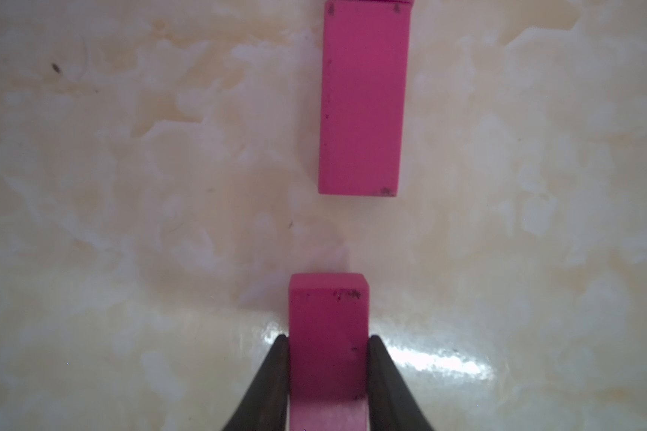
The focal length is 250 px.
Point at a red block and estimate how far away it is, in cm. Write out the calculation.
Position in the image: (364, 26)
Endpoints: (321, 95), (404, 100)
Size in pixels = sqrt((404 - 321)**2 + (100 - 95)**2) = 83 px
Actual size ~ 2.8 cm
Distance from the camera = focal length * actual size / size in pixels = 250 * 2.8 / 83 = 8.4 cm
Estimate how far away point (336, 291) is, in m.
0.085
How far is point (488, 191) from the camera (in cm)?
10.3
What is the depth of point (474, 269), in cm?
10.7
